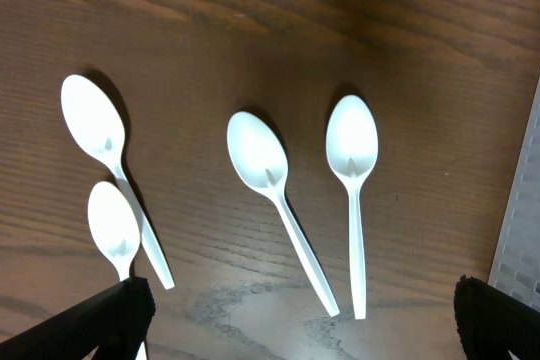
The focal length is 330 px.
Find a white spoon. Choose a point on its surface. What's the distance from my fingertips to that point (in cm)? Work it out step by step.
Where the fingertips would meet: pixel (296, 295), depth ≈ 9.5 cm
White spoon: pixel (111, 216), depth ≈ 23.6 cm
Forward = object depth - fingertip depth = 23.6 - 9.5 = 14.1 cm
Right of the fingertips ≈ -13.7 cm
Down from the fingertips ≈ -0.8 cm
Distance = √(forward² + right² + down²) = √(14.1² + (-13.7)² + (-0.8)²) = 19.7 cm
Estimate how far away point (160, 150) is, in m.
0.243
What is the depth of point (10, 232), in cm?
24.6
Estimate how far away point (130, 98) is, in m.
0.241
